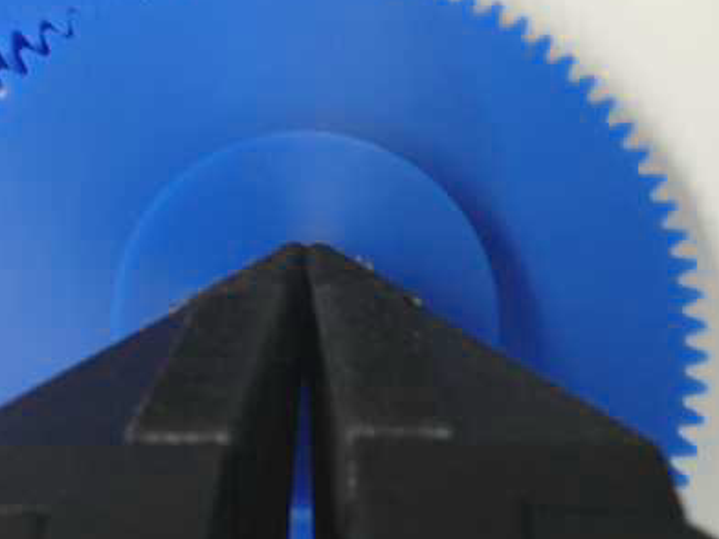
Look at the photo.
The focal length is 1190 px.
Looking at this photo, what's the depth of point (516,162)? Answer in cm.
17.4

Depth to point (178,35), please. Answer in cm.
17.3

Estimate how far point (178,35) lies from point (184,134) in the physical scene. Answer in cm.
1.5

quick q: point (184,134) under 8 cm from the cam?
no

